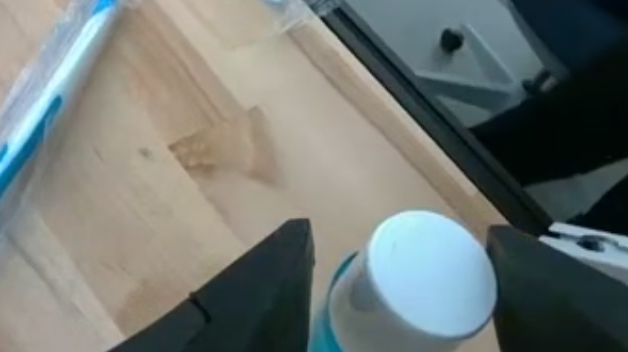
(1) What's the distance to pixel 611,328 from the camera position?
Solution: About 0.067 m.
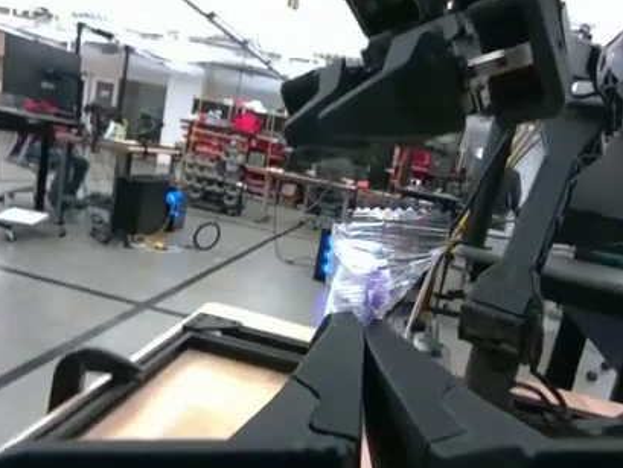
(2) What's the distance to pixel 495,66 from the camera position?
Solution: About 0.252 m.
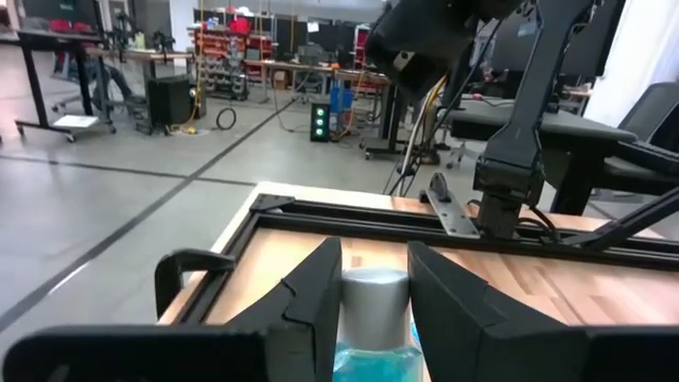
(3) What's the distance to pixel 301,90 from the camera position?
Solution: About 6.201 m.
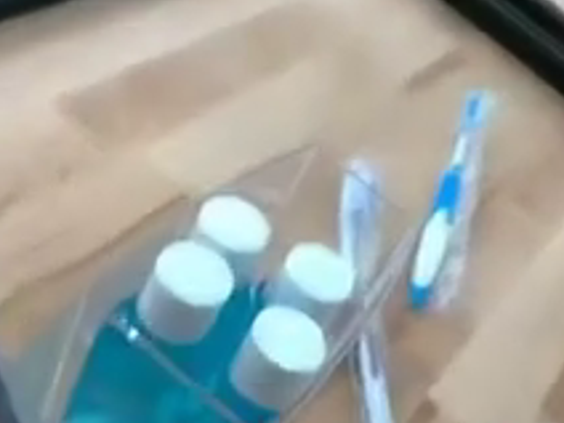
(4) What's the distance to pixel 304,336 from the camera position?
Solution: About 0.239 m.
